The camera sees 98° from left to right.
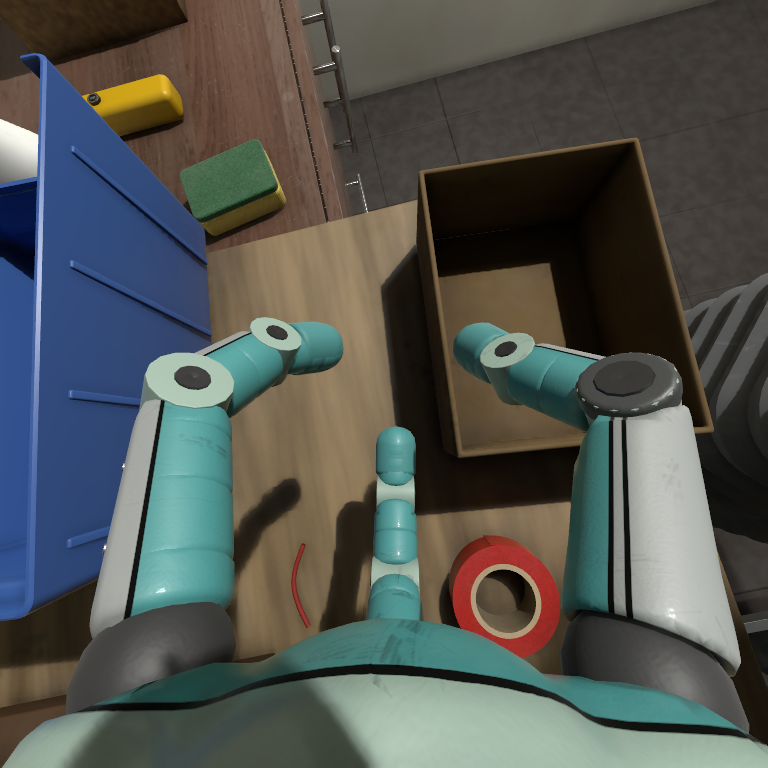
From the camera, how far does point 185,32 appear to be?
42.7cm

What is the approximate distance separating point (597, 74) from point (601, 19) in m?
0.191

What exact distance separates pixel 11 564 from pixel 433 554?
0.238 meters

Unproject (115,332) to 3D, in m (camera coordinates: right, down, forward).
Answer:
(-0.133, -0.026, 0.165)

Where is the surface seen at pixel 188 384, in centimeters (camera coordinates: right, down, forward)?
(-4.2, 0.0, 7.2)

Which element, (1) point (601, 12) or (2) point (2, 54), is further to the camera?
(1) point (601, 12)

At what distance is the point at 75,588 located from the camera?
0.129 metres

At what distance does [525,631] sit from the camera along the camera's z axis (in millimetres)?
194

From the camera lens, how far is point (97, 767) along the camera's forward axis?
0.098 feet

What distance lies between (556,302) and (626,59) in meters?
1.755

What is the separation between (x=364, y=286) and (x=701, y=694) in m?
0.248

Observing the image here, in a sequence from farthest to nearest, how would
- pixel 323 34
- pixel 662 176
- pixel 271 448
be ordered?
pixel 662 176 → pixel 323 34 → pixel 271 448

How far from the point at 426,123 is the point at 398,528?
1.584 m

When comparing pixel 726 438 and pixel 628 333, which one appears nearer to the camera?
pixel 628 333

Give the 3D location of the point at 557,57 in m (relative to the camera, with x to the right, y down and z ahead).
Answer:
(0.673, -1.266, 1.290)

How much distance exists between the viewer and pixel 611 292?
21.3cm

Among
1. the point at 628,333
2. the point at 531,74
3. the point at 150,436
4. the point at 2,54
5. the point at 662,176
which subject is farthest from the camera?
the point at 531,74

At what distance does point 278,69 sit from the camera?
40.7 cm

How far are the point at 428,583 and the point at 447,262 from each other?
225mm

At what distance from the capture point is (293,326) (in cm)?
11.1

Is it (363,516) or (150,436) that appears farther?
(363,516)

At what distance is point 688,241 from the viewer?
114.2 cm

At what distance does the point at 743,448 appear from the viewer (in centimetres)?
36.6
